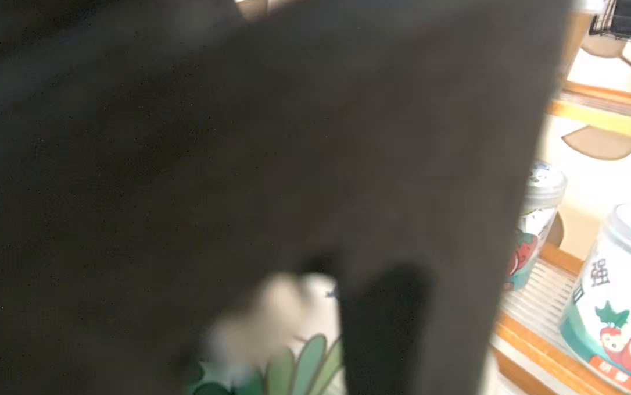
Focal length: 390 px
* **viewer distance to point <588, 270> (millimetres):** 257
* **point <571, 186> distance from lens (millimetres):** 548
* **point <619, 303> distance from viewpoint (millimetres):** 235
